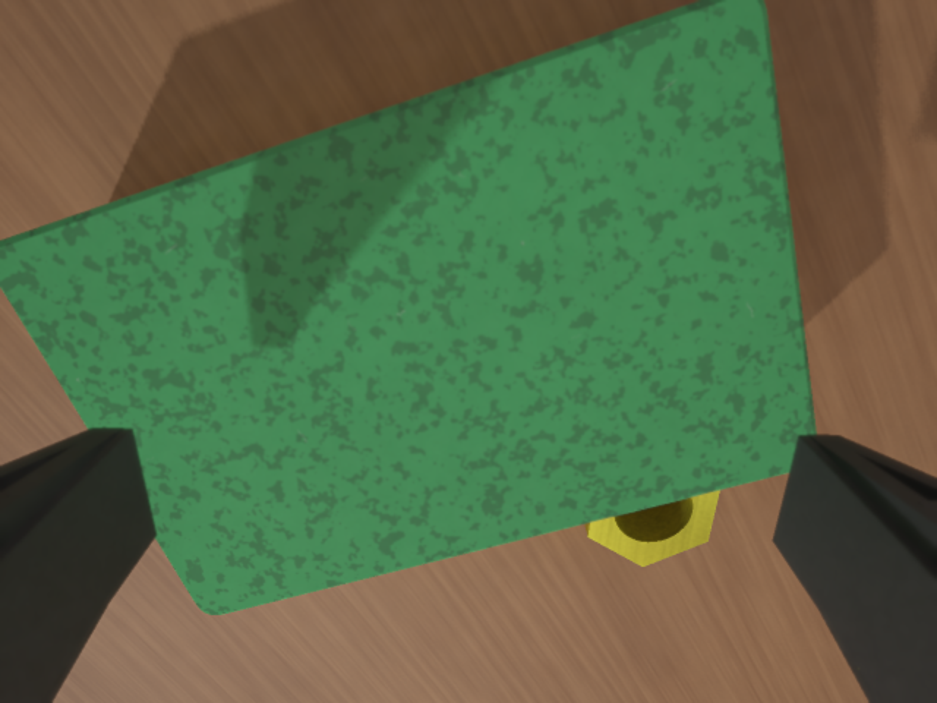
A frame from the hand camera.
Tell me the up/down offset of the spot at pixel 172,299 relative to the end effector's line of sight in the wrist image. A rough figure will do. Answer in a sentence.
Looking through the wrist camera, the vertical separation between the gripper's forward line and the spot at pixel 172,299 is 2 centimeters up.
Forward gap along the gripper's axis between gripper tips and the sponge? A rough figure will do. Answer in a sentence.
Projected onto the approach axis, the distance from the fingertips to the sponge comes to 2 centimeters.
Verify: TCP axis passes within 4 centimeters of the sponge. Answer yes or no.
Yes.
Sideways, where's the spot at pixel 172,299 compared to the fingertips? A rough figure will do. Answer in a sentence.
The lateral move that lines the hand up with the spot at pixel 172,299 is 4 centimeters left.
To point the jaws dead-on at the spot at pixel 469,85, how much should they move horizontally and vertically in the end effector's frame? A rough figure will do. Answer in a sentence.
Pointing the fingers straight at the spot at pixel 469,85 calls for a shift of 0 centimeters right and 5 centimeters up.
